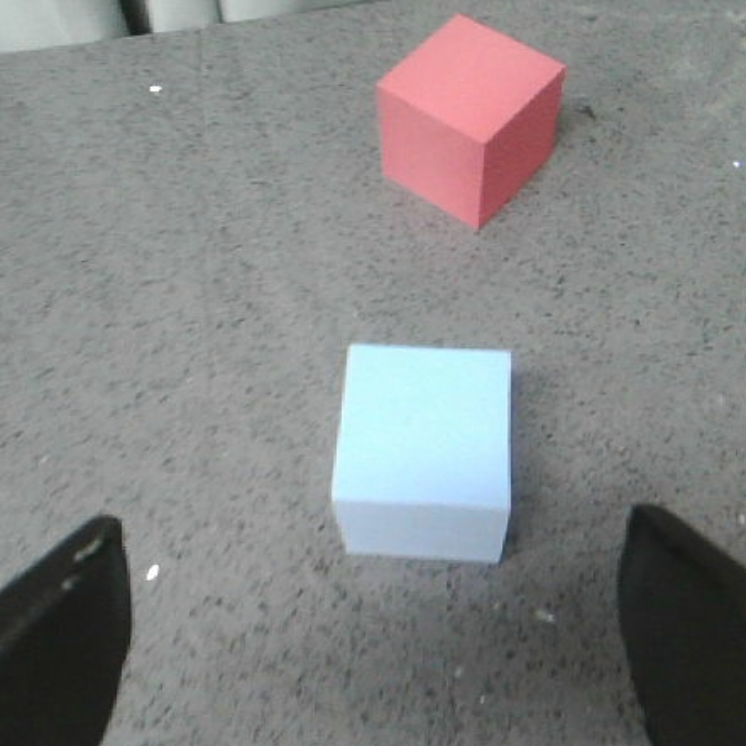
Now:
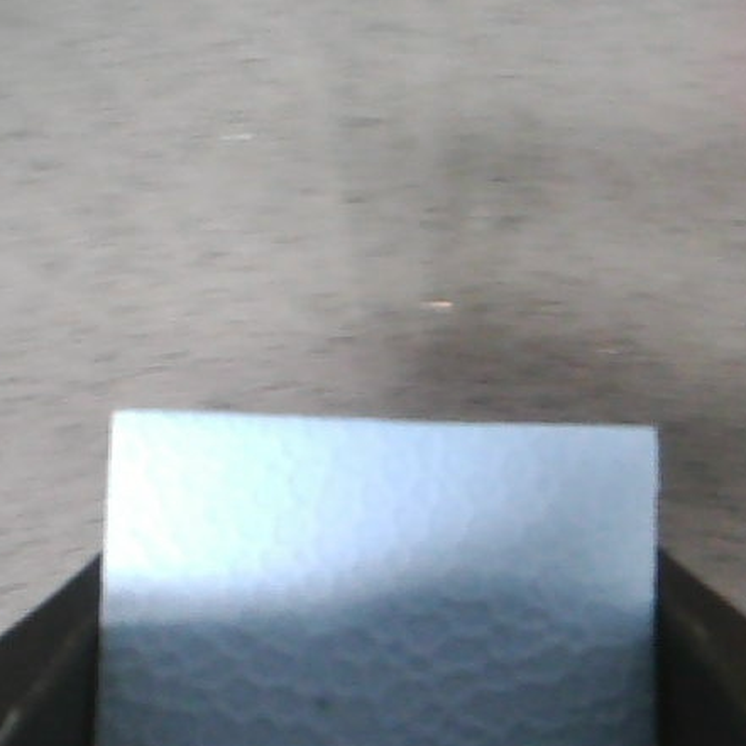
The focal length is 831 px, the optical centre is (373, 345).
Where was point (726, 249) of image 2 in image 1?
[365, 317]
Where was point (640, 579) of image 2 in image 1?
moved
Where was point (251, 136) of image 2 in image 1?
[72, 302]
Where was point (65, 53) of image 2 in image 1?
out of view
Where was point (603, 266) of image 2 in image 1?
[291, 338]
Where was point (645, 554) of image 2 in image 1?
moved
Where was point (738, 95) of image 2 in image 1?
[364, 236]
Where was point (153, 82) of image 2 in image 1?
[13, 283]
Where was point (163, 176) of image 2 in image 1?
[17, 332]
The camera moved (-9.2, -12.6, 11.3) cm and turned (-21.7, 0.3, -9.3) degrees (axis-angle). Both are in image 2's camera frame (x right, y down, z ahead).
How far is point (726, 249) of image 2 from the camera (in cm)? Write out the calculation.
In image 1: (365, 317)
Lens distortion: small
Corrected for the turn = (365, 317) rotated by (21.7, -0.3, 9.3) degrees = (392, -18)
Disparity in x = 392 − 726 = -334 px
Pixels from centre = 392 − 373 = 19 px
Depth = (focal length × move right − pixels from centre × move ahead) / disparity = (831 × (-9.2) − 19 × 11.3) / (-334) = (-7645.2 − 214.7) / (-334) = -7859.9 / (-334) = 23.5 cm
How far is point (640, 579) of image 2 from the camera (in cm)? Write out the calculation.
In image 1: it moved, so can't triangulate
Estimated depth ≈ 9.1 cm
